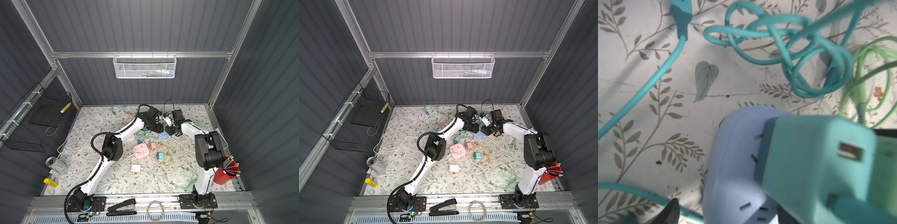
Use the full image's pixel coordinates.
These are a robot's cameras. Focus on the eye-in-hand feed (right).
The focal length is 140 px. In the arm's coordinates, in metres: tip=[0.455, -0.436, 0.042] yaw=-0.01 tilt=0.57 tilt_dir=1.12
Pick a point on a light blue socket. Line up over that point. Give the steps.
Light blue socket: pixel (733, 173)
Spot straight below the gripper: (726, 207)
Offset right in the image ~ 0.002 m
Offset up in the image ~ 0.022 m
Image right, in the arm's axes = (cos(yaw), sin(yaw)) = (cos(-0.01), sin(-0.01)) = (1.000, -0.010)
Image up, in the arm's axes = (-sin(yaw), cos(yaw)) = (0.010, 1.000)
Move = offset right * image right + offset up * image up = 0.002 * (1.000, -0.010) + 0.022 * (0.010, 1.000) = (0.002, 0.022) m
New position = tip + move = (0.455, -0.436) + (0.002, 0.022) = (0.457, -0.414) m
Distance to move = sqrt(0.002**2 + 0.022**2) = 0.022 m
Lined up before the move (within 0.02 m)? 0.022 >= 0.02, so no
